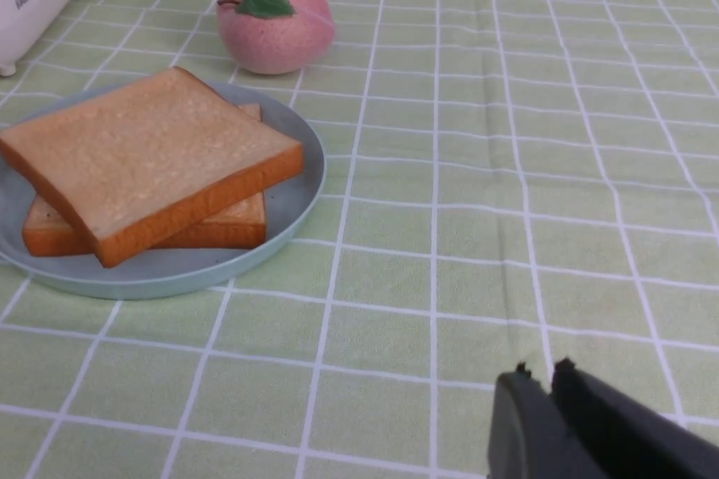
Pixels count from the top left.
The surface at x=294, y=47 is 1.1 in above the table.
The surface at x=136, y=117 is 1.4 in above the table.
